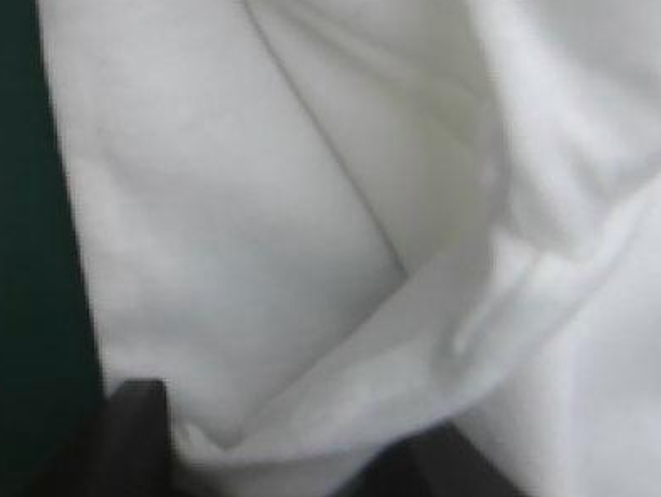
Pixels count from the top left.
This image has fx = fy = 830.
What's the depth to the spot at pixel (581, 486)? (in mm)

Approx. 122mm.

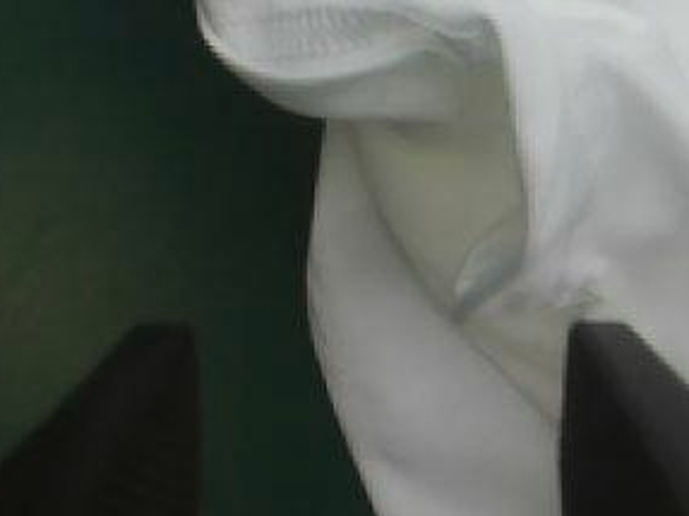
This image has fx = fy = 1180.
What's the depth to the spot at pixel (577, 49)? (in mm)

Approx. 150mm.

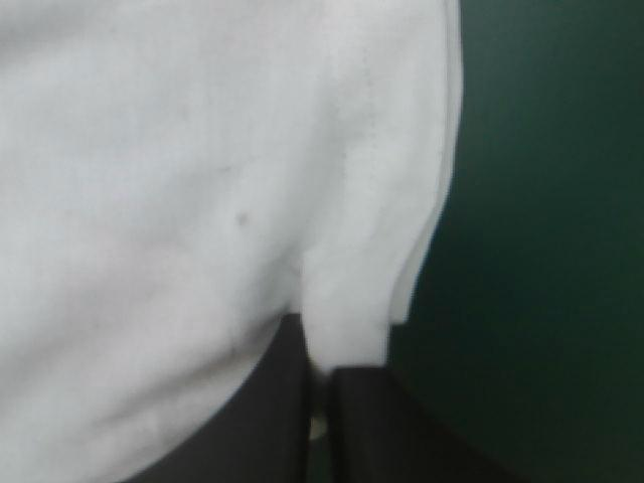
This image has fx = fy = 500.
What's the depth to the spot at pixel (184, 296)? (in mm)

Approx. 110mm.

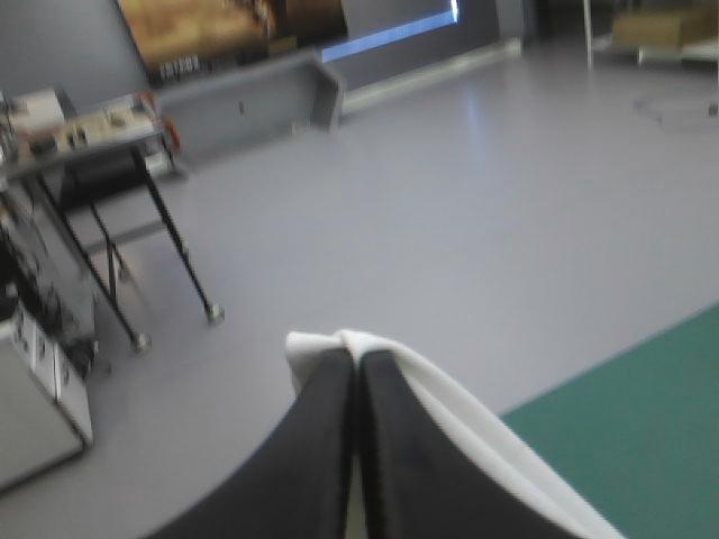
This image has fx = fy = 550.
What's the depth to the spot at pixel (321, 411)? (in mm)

Approx. 89mm.

